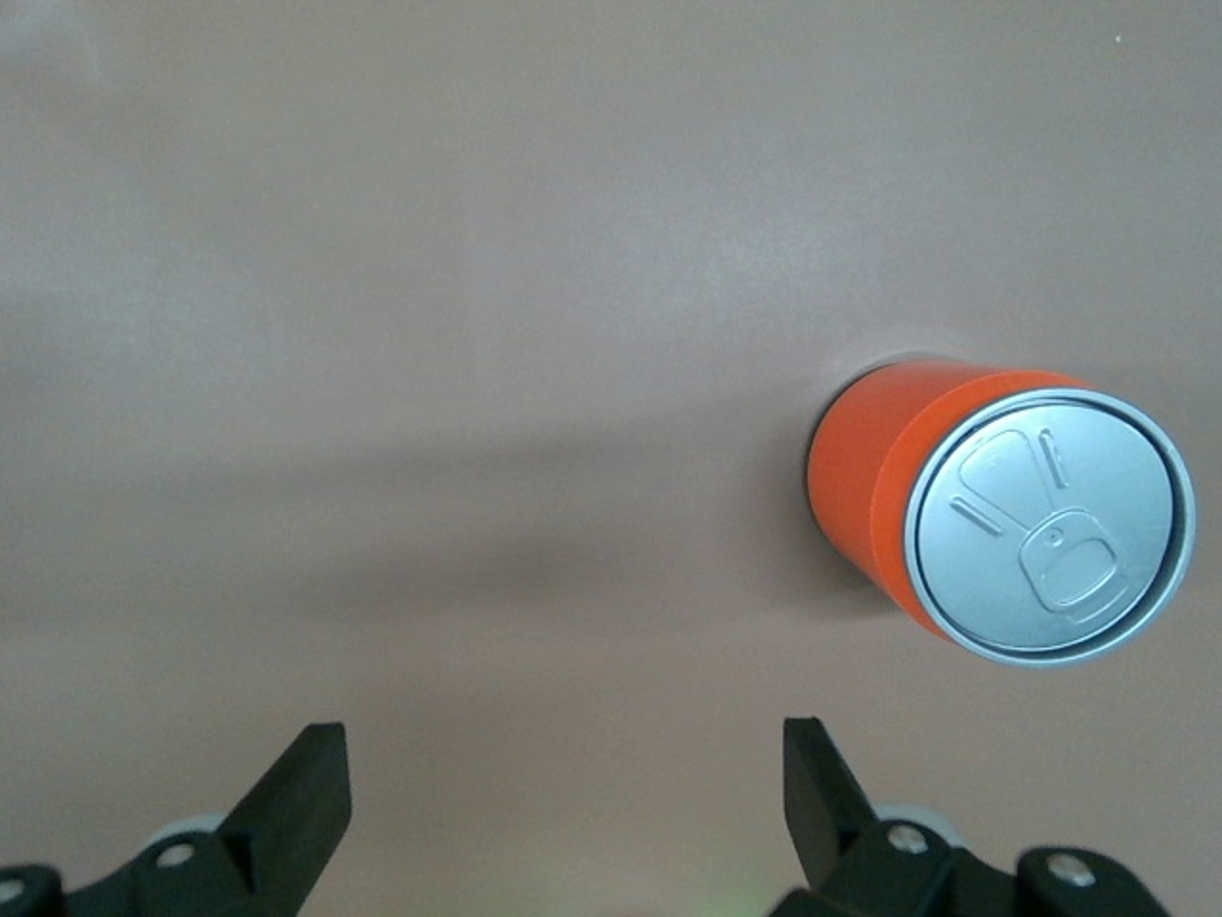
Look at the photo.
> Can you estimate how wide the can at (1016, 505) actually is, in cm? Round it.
16 centimetres
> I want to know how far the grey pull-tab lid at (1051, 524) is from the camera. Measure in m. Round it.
0.42 metres
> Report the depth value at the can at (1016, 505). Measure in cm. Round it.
42 centimetres
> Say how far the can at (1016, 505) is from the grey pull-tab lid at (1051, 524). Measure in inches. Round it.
1 inch
